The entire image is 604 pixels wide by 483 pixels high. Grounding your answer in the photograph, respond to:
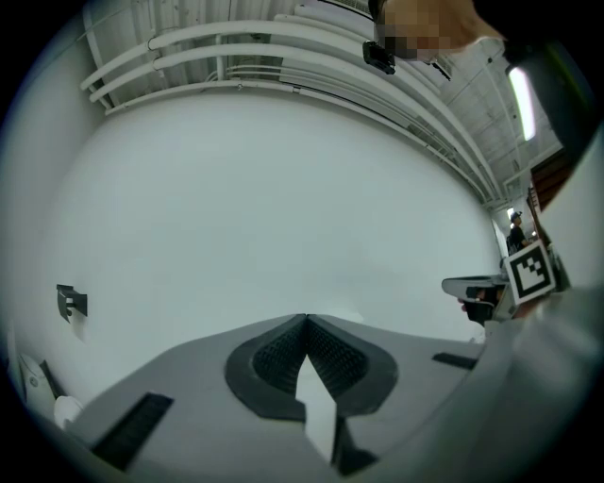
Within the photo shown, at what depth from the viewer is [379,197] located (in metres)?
0.649

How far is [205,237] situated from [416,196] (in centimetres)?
114.6

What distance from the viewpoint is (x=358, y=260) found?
1.676 feet

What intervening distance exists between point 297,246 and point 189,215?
392 mm

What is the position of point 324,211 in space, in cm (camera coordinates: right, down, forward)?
(8.2, -11.2, 53.7)

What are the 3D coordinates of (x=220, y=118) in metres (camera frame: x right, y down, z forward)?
(-0.463, -0.689, 0.584)

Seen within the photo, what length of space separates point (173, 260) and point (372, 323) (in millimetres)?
713

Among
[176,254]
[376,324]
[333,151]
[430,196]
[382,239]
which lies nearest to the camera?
[176,254]

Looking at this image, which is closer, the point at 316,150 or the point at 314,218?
the point at 314,218

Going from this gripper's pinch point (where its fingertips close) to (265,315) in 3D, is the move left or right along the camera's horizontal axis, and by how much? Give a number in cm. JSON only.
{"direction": "left", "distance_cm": 11.7}

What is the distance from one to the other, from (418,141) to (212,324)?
6.130 feet

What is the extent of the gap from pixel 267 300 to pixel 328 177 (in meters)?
0.550

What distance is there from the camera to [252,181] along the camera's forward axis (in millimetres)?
504

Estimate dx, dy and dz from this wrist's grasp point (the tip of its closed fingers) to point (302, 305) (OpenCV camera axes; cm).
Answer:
(-0.9, 14.6, 30.6)

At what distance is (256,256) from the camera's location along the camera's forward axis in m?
0.427

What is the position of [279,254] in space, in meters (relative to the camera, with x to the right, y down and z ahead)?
(-0.073, 0.043, 0.447)

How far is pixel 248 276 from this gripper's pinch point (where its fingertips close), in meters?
0.344

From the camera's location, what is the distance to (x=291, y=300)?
413 millimetres

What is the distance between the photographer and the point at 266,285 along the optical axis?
0.409 m

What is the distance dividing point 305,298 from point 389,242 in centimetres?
44.2

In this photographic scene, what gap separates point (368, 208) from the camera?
60.6 cm

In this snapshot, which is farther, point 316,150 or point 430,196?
point 430,196

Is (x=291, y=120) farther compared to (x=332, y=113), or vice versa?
(x=332, y=113)

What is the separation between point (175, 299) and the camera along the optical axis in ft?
1.065

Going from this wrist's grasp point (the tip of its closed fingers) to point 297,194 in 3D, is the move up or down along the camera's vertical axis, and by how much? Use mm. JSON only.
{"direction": "up", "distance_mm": 231}

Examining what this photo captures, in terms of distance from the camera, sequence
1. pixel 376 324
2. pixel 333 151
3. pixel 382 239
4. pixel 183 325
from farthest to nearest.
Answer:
pixel 333 151 → pixel 382 239 → pixel 376 324 → pixel 183 325

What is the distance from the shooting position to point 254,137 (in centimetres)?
58.4
